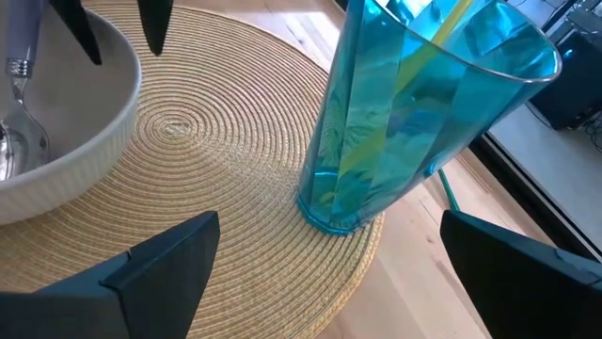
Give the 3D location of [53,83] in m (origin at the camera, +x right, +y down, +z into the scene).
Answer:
(-0.179, -0.062, 0.214)

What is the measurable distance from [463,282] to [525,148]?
9.026 ft

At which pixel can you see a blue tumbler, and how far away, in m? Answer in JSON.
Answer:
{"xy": [404, 123], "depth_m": 0.132}

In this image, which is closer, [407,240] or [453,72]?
[453,72]

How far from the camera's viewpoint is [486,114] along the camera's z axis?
0.388 ft

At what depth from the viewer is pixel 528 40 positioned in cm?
13.9

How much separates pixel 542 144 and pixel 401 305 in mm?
2862

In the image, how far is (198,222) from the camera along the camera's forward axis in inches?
3.67

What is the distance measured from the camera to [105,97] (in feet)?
0.664

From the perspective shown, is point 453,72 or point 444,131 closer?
point 453,72

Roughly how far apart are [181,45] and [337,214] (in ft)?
0.789

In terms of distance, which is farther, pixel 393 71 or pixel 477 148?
pixel 477 148

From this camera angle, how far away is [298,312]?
19.4 cm

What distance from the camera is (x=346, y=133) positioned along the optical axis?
158 millimetres

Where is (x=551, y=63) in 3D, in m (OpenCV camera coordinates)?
(0.101, -0.044, 0.123)

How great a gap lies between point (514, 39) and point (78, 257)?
0.858 feet

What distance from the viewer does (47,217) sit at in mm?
184

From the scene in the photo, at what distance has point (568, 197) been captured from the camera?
2.113 metres
